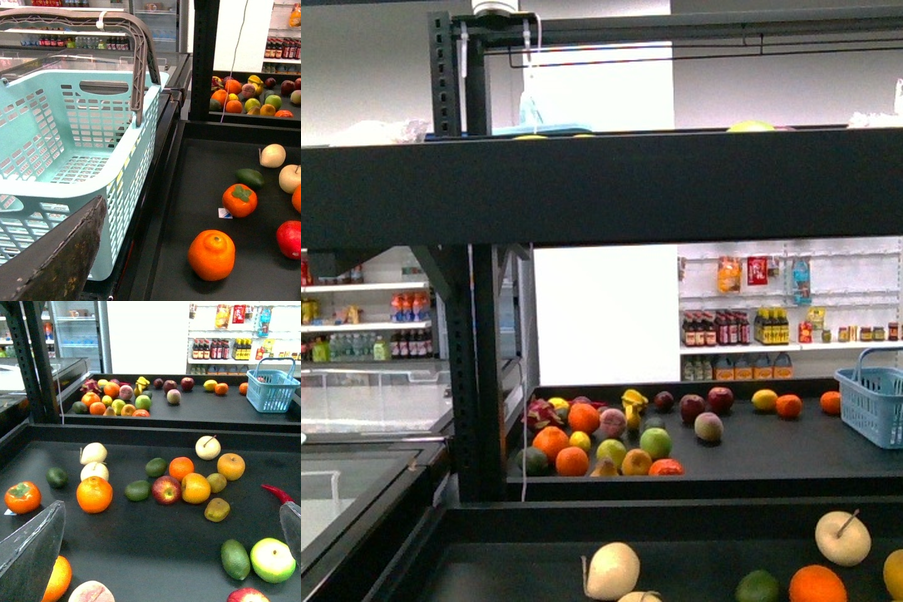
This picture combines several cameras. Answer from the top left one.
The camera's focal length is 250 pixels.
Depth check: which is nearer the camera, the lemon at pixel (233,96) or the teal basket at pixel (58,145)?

It looks like the teal basket is nearer.

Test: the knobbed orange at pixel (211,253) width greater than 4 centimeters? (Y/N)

Y.

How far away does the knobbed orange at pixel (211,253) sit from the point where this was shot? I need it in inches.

Roughly 17.9 inches from the viewpoint.

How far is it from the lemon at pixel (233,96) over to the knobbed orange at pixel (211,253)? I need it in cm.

Estimated: 97.4 centimeters.

